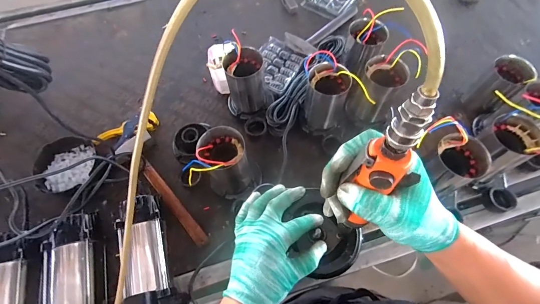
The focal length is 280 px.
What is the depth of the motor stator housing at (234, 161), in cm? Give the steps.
Edges: (210, 128), (244, 196)
Physical size: about 16.5 cm
Size in the image = sqrt((244 - 210)^2 + (196 - 128)^2) = 76 px
Depth = focal length * physical size / size in the image = 280 * 16.5 / 76 = 60.8 cm
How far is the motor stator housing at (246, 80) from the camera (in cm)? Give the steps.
Edges: (241, 48), (256, 111)
Physical size: about 16.2 cm
Size in the image = sqrt((256 - 241)^2 + (111 - 48)^2) = 65 px
Depth = focal length * physical size / size in the image = 280 * 16.2 / 65 = 69.8 cm
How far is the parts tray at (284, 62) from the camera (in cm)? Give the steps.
Edges: (294, 52), (268, 89)
Physical size: about 13.0 cm
Size in the image = sqrt((294 - 268)^2 + (89 - 52)^2) = 45 px
Depth = focal length * physical size / size in the image = 280 * 13.0 / 45 = 80.9 cm
